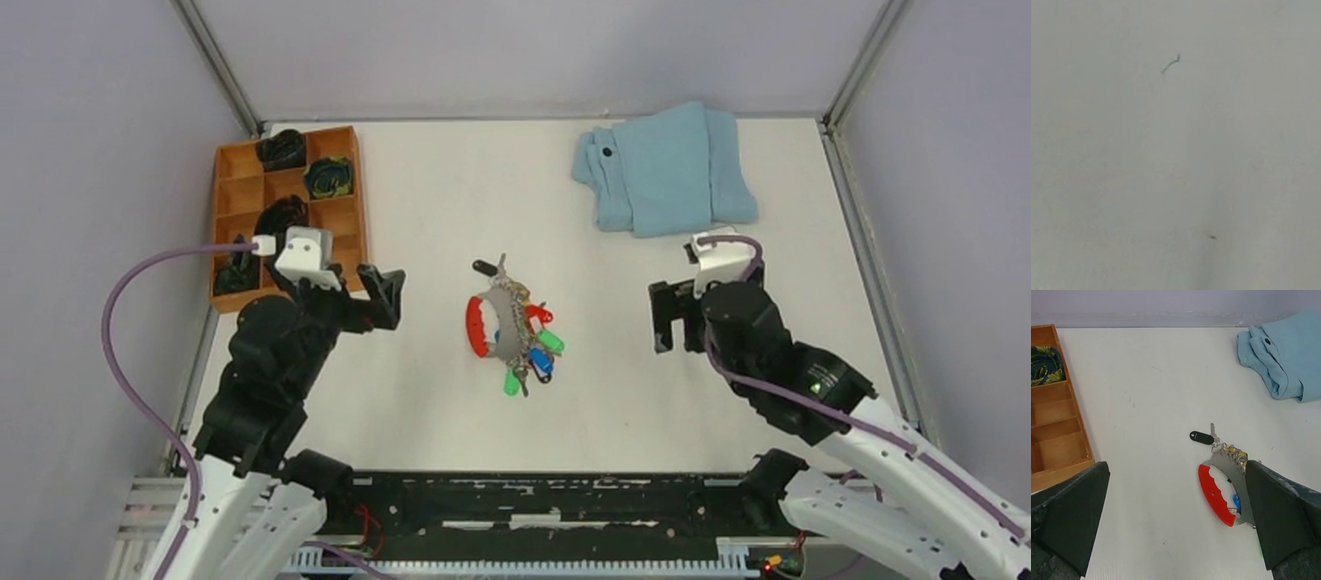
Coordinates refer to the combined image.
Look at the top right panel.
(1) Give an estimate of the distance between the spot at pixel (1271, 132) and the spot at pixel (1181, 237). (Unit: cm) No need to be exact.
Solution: 9
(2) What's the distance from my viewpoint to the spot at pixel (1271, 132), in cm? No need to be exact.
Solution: 36
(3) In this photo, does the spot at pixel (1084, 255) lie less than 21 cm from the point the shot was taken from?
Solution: no
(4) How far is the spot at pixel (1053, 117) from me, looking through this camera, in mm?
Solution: 350
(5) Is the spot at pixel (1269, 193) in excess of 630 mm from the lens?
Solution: no
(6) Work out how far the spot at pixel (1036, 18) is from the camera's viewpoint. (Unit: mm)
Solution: 366
